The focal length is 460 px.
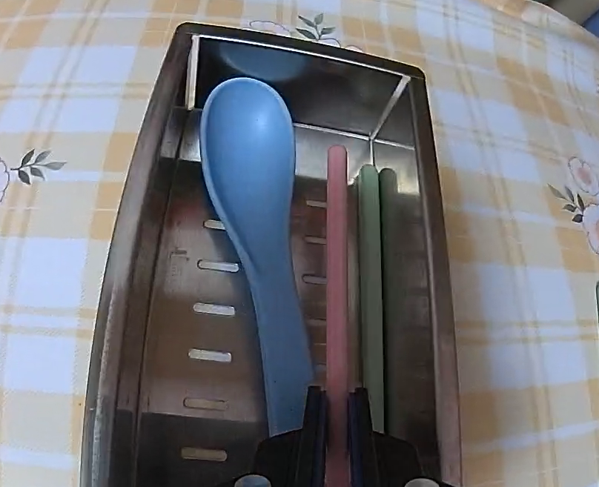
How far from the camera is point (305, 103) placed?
181 mm

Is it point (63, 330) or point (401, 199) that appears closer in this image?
point (63, 330)

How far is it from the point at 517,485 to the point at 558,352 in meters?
0.06

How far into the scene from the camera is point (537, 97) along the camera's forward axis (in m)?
0.25

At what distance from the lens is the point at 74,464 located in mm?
118

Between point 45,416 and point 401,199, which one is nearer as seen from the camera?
point 45,416

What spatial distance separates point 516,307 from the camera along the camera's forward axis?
178mm

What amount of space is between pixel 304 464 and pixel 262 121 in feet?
0.40

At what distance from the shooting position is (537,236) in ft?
0.65

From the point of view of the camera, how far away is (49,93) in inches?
6.86

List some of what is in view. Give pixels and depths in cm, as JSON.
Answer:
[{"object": "pink chopstick", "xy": [336, 264], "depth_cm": 14.5}, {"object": "green chopstick", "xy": [372, 294], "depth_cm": 15.9}, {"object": "long steel tray", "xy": [116, 309], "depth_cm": 10.4}, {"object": "blue spoon", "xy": [257, 205], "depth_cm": 15.5}]

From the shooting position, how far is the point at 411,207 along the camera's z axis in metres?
0.15

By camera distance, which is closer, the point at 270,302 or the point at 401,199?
the point at 270,302

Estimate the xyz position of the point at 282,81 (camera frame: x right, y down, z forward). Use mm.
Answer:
(-8, -64, 172)

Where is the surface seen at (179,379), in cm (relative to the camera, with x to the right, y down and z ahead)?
(-3.9, 4.2, 13.7)

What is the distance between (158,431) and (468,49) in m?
0.26

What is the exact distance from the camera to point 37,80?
176 mm

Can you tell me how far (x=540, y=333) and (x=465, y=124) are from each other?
112 millimetres
